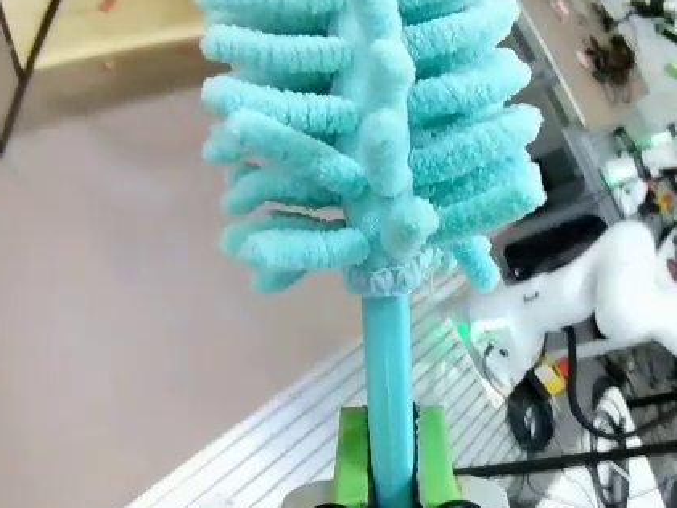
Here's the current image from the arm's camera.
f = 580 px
Say the depth of the teal chenille duster at [370, 102]. Answer in mm. Reply in plain English.
=> About 102 mm.
Q: distance between the teal chenille duster at [370, 102] and the shelves at [123, 5]? Answer in mm. Reply in plain English.
=> Approximately 541 mm.
Which one is closer to the lens, the spot at [648, 258] or the shelves at [123, 5], in this image? Reply in plain English.
=> The shelves at [123, 5], by the look of it.
what depth is the spot at [523, 341] at
Answer in mm. Reply in plain English.
=> The camera is 1139 mm from the spot at [523, 341].
